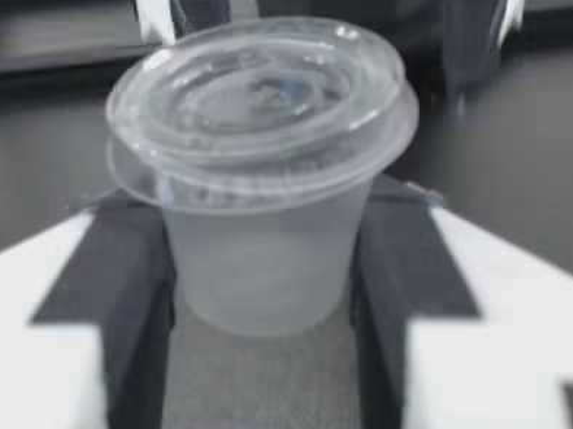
1. Between the spot at (9, 312) and the spot at (119, 222), which is nearer the lens? Tell me briefly.
The spot at (9, 312).
2. What margin of depth does the spot at (28, 60) have over the spot at (57, 199)? A rough figure will do. Tell me briefly.
The spot at (28, 60) is 114 mm farther back.
3. In this photo, does the spot at (46, 48) lie less than 1000 mm from the point the shot was taken from?
yep
4. What distance is the spot at (345, 366) from the camera at? A rough figure will do. Tell me briefly.
Estimated at 362 mm.
5. Checking: how far is the spot at (225, 425) from my camera right now? A rough figure will do. Tell me briefly.
344 mm.
